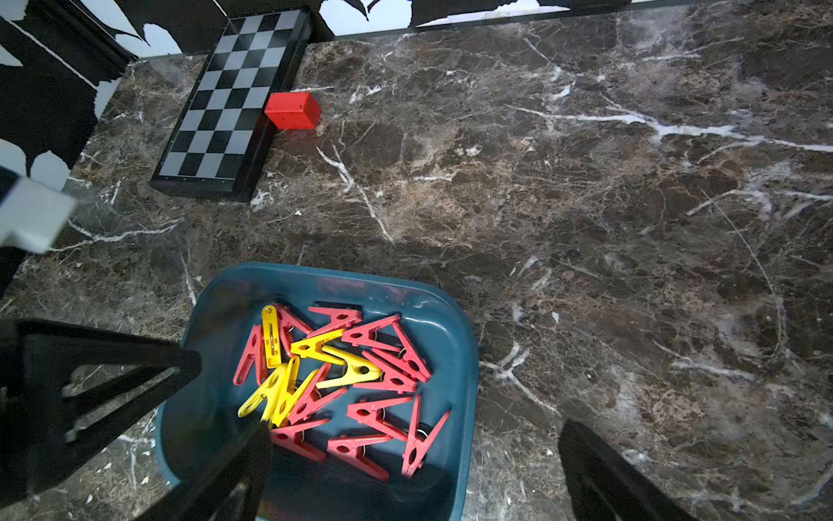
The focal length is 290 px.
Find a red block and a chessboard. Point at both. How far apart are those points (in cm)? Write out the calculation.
Red block: pixel (293, 110), depth ≈ 35.4 cm
Chessboard: pixel (229, 103), depth ≈ 38.6 cm
Gap in the image plane ≈ 10.0 cm
Depth gap = 38.6 − 35.4 = 3.2 cm
Straight-line distance = √(gap in the image plane² + depth gap²) = √(10.0² + 3.2²) = 10.5 cm
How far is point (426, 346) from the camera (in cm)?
26.3
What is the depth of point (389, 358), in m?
0.26
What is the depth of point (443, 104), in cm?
34.0
